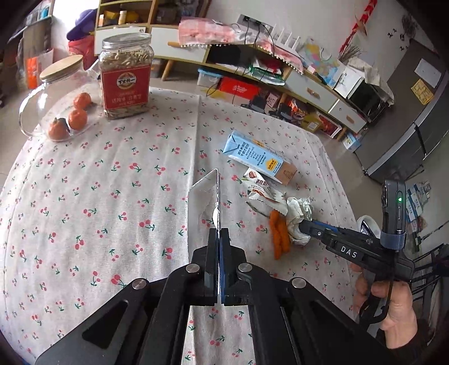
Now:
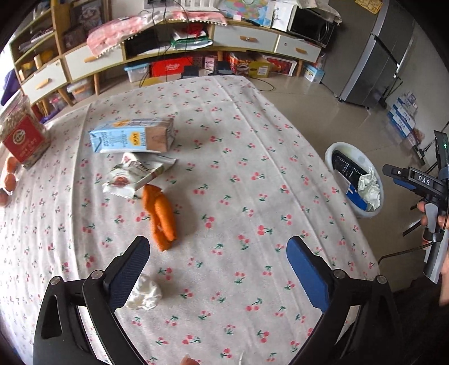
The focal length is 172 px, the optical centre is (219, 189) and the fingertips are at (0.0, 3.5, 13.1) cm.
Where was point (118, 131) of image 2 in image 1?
[261, 151]
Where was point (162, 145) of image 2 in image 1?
[287, 180]
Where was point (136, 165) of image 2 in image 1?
[265, 185]
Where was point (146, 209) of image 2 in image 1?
[272, 226]
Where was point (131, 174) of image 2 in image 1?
[265, 192]
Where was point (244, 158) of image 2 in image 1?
[322, 209]
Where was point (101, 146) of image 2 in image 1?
[233, 152]
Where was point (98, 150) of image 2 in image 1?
[228, 153]
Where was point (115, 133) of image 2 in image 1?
[257, 151]
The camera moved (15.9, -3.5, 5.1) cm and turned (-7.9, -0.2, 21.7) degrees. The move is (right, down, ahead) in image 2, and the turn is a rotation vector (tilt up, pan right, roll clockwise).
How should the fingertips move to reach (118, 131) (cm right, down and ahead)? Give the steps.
Same point in image 1: (261, 151)
Lens distortion: too large to triangulate
Depth by eye ≈ 18.2 cm
Right of the camera ≈ -12.7 cm
Down from the camera ≈ -7.3 cm
Offset = (right, down, depth) − fingertips = (-12.7, -7.3, 18.2) − (0.0, 3.5, 13.1) = (-12.7, -10.8, 5.1) cm
Between the fingers? no
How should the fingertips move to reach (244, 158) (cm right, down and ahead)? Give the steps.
Same point in image 1: (322, 209)
Lens distortion: too large to triangulate
Depth by eye ≈ 23.9 cm
Right of the camera ≈ 3.6 cm
Down from the camera ≈ -4.4 cm
Offset = (right, down, depth) − fingertips = (3.6, -4.4, 23.9) − (0.0, 3.5, 13.1) = (3.6, -7.9, 10.8) cm
Between the fingers? no
